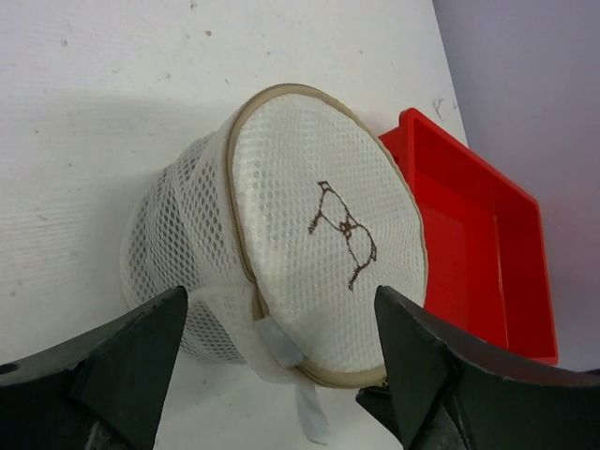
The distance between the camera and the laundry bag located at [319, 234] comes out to 176 mm.
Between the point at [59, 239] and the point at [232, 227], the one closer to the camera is the point at [232, 227].
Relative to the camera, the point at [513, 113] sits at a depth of 675 mm.
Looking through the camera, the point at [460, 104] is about 737 mm away.
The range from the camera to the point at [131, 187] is 274 mm.
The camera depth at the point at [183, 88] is 316 mm.
